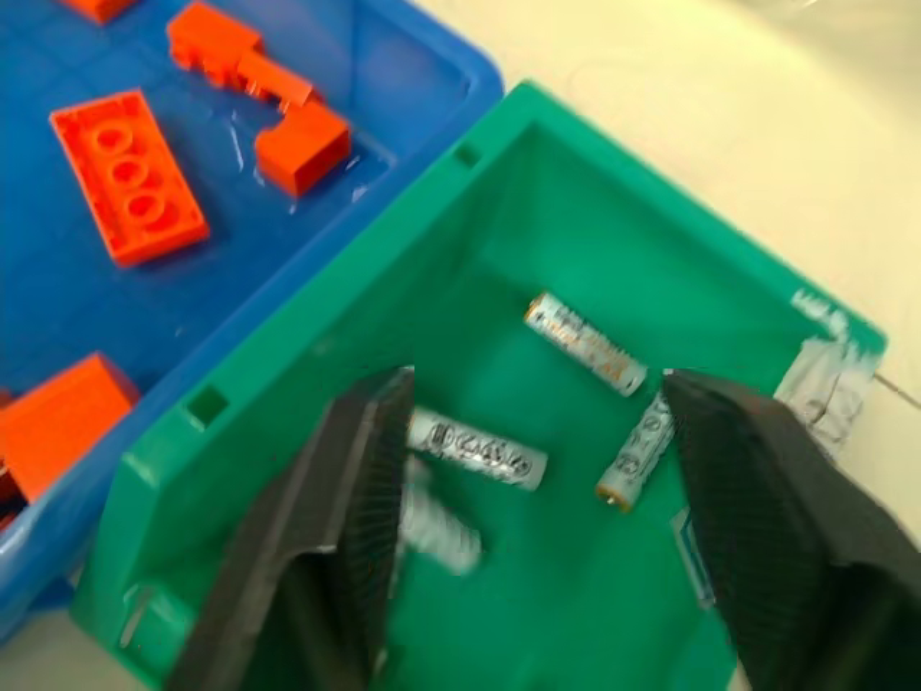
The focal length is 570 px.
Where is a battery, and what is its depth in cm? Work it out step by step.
Position in the image: (549, 315)
Endpoints: (531, 303), (640, 383)
Apparent size = sqrt((640 - 531)^2 + (383 - 303)^2) = 135 px
True size ≈ 5.2 cm
Depth = focal length * true size / apparent size = 570 * 5.2 / 135 = 22.0 cm
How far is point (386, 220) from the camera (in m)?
0.147
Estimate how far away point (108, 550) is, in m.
0.120
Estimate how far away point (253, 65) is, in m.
0.224
